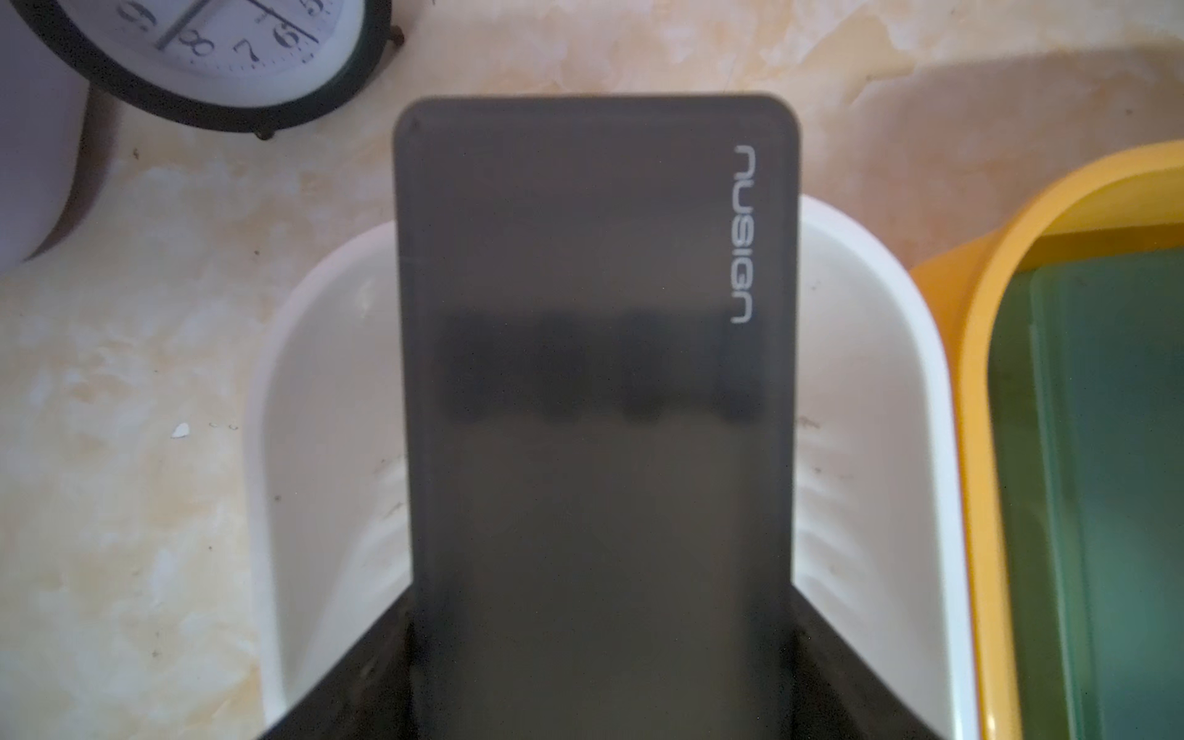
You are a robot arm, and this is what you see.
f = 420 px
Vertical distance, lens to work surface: 6.3 inches.
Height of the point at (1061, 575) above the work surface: 1.1 inches.
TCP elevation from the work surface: 2.6 inches.
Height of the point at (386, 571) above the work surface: 1.2 inches.
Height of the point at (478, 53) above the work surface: 0.0 inches.
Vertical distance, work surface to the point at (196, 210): 0.0 inches.
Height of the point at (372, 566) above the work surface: 1.3 inches.
